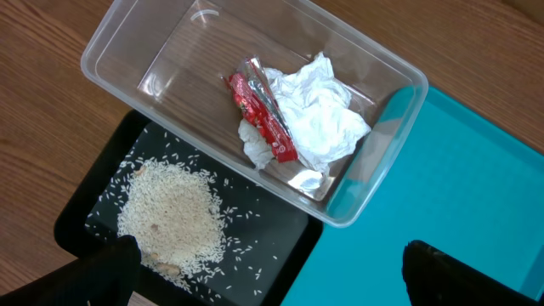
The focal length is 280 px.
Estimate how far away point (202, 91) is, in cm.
37.0
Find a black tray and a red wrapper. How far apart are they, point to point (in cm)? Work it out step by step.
Black tray: pixel (286, 230), depth ≈ 36.3 cm
Red wrapper: pixel (246, 82), depth ≈ 32.3 cm
Difference in the image plane ≈ 19.1 cm
Depth difference = 36.3 − 32.3 = 4.0 cm
Straight-line distance = √(difference in the image plane² + depth difference²) = √(19.1² + 4.0²) = 19.5 cm
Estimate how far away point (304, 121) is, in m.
0.342
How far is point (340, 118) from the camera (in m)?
0.349
